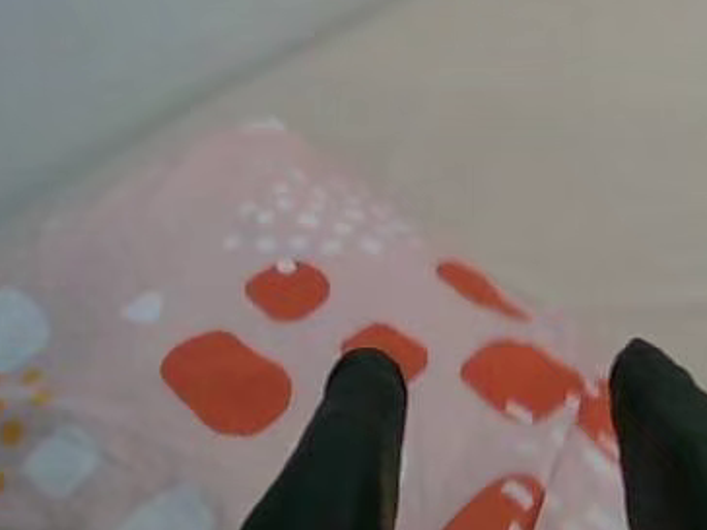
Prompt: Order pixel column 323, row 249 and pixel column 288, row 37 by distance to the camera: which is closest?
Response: Pixel column 323, row 249

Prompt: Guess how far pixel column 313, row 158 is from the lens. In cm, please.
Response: 57.8 centimeters

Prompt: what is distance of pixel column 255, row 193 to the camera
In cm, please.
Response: 51.2 centimeters

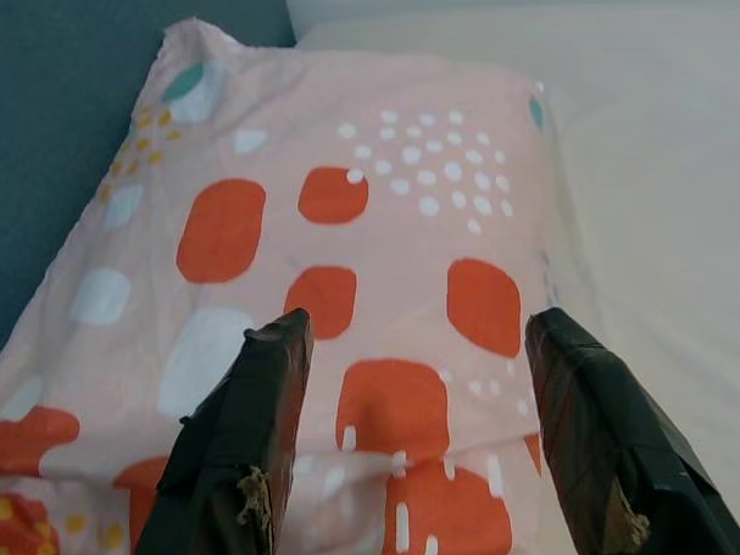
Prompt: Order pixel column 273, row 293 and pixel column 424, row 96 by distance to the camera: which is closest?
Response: Pixel column 273, row 293

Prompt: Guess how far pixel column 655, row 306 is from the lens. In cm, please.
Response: 36.9 centimeters

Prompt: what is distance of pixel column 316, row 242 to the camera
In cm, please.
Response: 25.9 centimeters

